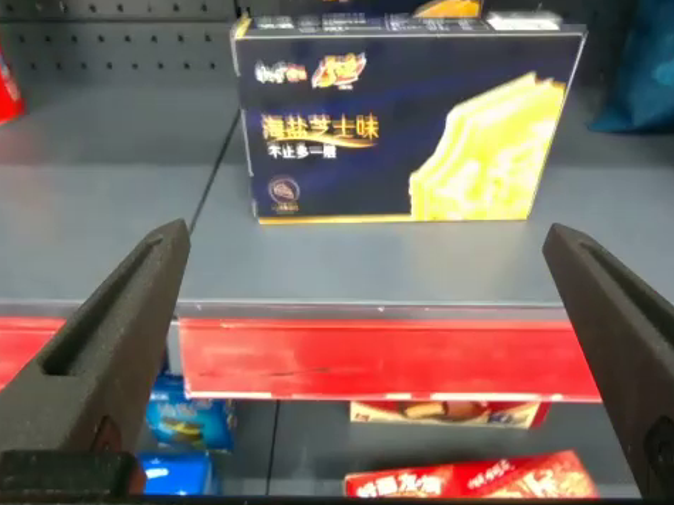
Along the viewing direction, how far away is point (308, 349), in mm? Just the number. 215
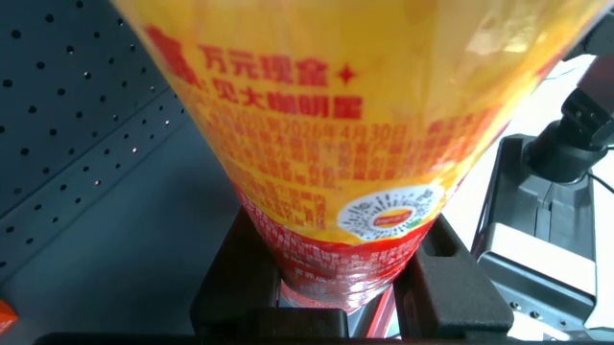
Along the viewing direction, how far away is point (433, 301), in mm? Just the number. 69
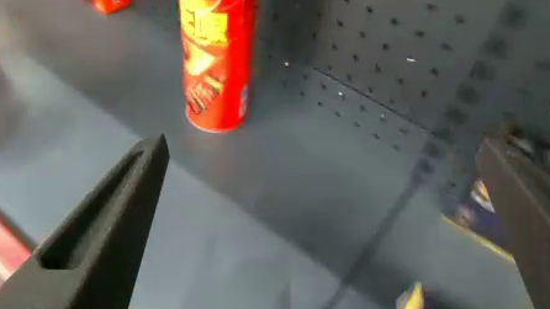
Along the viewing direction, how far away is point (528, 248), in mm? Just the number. 93
